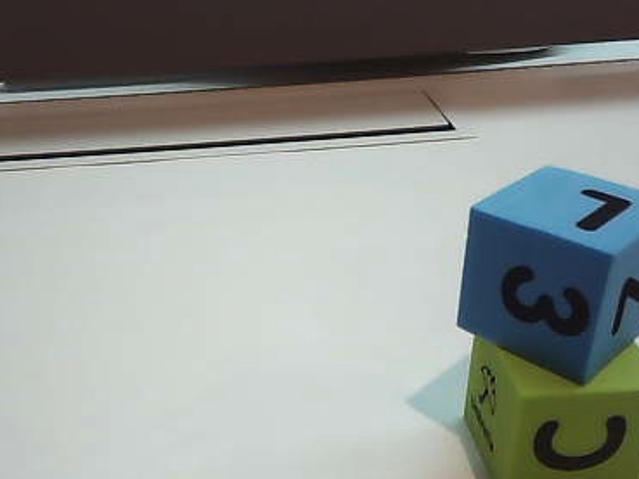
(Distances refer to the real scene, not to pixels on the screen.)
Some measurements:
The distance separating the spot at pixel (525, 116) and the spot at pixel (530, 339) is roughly 39.7 cm.
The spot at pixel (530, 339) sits 27.4 cm from the camera.
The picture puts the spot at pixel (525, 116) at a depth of 63.9 cm.
